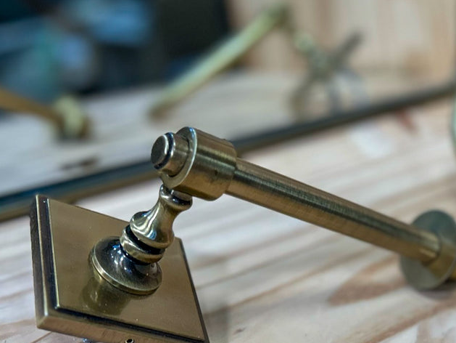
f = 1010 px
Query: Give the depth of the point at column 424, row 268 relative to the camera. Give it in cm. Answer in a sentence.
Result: The camera sees the point at column 424, row 268 at a depth of 44.0 centimeters.
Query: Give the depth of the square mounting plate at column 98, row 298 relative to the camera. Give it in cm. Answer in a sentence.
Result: The camera sees the square mounting plate at column 98, row 298 at a depth of 36.7 centimeters.
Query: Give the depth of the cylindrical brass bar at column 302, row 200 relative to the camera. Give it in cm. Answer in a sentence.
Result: The camera sees the cylindrical brass bar at column 302, row 200 at a depth of 38.3 centimeters.
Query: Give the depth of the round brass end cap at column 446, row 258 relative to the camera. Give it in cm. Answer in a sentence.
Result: The camera sees the round brass end cap at column 446, row 258 at a depth of 42.9 centimeters.
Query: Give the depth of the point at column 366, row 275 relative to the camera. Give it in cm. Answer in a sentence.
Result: The camera sees the point at column 366, row 275 at a depth of 44.9 centimeters.
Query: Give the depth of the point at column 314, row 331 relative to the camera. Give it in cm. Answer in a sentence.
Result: The camera sees the point at column 314, row 331 at a depth of 41.1 centimeters.
